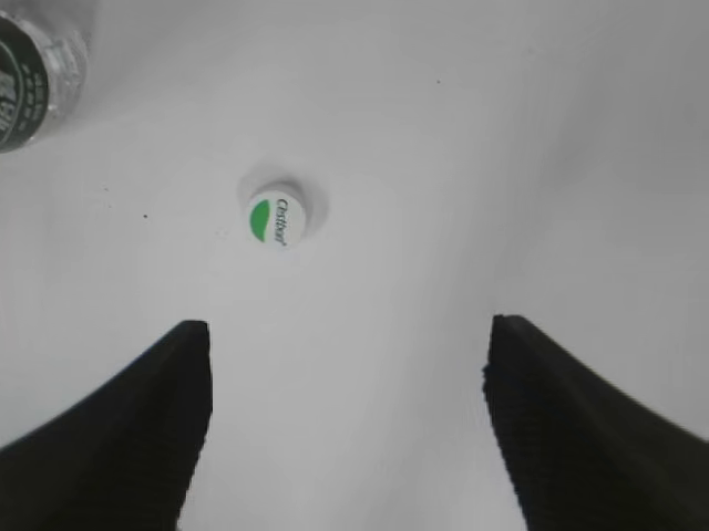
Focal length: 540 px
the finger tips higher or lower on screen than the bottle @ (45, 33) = lower
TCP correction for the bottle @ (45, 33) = left 12.8 cm / up 5.9 cm
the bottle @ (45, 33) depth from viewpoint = 23.5 cm
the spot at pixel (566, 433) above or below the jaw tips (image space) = below
